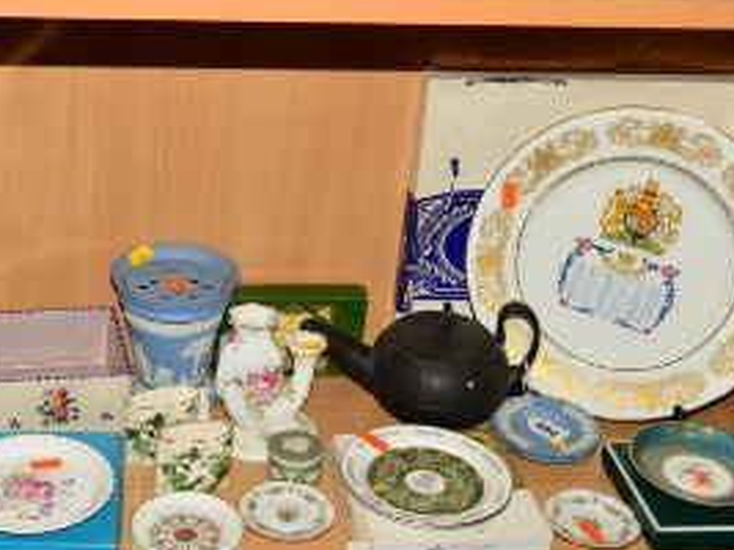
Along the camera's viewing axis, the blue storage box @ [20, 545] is 173 cm out.
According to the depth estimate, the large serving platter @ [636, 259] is 189 cm from the camera.
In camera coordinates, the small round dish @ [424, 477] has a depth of 181 cm.
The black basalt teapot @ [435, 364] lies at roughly 181 cm from the camera.
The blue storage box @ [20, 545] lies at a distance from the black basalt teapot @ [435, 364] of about 38 cm.
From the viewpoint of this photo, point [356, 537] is 176 cm away.
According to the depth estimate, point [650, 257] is 189 cm from the camera.
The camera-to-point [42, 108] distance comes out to 182 cm.
